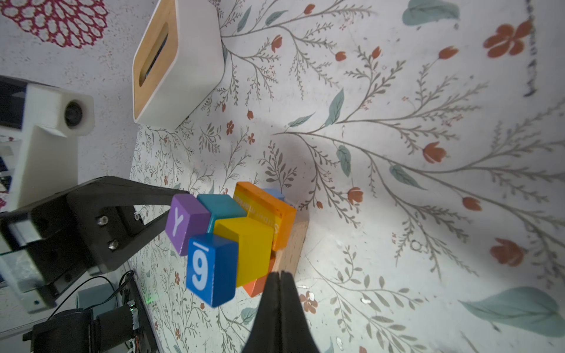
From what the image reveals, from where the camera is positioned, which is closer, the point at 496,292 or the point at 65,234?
the point at 496,292

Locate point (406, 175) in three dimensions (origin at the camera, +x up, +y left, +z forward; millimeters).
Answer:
(-3, -80, 126)

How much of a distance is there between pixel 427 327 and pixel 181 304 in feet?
1.076

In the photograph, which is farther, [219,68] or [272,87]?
[219,68]

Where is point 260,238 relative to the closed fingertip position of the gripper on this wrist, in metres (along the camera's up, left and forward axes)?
(0.009, 0.012, 0.034)

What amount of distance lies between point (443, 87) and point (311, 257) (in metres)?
0.144

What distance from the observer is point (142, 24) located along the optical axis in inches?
20.04

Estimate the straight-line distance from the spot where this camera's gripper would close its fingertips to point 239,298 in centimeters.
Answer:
16.0

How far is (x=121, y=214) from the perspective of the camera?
6.90 inches

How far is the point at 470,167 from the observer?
10.7 cm

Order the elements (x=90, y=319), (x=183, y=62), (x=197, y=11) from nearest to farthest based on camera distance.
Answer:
(x=183, y=62)
(x=197, y=11)
(x=90, y=319)

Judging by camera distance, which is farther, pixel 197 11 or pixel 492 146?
pixel 197 11

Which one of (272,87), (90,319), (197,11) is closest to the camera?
(272,87)

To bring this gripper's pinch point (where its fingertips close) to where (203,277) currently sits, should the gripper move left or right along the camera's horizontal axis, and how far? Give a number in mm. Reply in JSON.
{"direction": "left", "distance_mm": 41}

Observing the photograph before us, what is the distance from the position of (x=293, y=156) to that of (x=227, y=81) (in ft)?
0.487

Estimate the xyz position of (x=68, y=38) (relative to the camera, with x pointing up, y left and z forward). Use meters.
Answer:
(0.273, 0.468, 0.432)

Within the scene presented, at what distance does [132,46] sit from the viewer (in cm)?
50.9

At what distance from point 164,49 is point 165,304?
382 millimetres

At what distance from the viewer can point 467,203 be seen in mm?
107

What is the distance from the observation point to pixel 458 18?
0.114 metres

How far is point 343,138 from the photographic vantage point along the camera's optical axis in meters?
0.154

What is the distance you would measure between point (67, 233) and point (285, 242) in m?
0.164

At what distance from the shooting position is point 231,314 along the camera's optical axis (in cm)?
22.9

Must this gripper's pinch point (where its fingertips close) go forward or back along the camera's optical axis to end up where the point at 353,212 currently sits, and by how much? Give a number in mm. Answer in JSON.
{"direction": "forward", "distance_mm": 52}

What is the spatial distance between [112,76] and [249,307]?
0.610 m

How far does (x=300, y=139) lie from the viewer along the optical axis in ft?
0.591

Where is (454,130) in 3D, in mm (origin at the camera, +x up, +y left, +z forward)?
(22, -99, 112)
